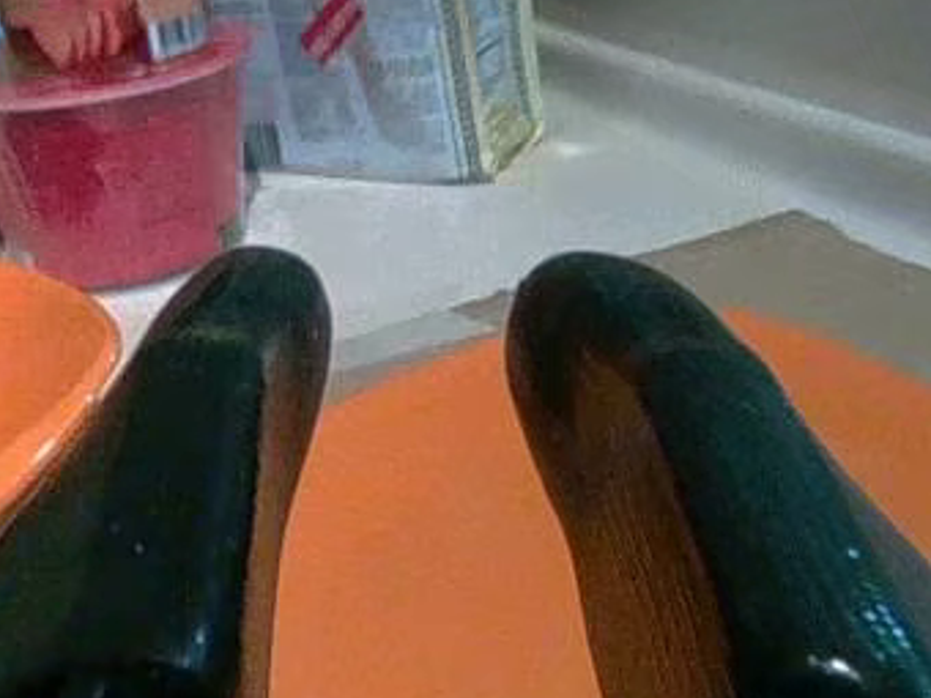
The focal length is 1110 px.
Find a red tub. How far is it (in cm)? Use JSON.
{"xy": [108, 168], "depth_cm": 41.3}
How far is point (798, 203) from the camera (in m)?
0.43
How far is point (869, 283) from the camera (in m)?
0.37
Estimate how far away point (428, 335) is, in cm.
37.2
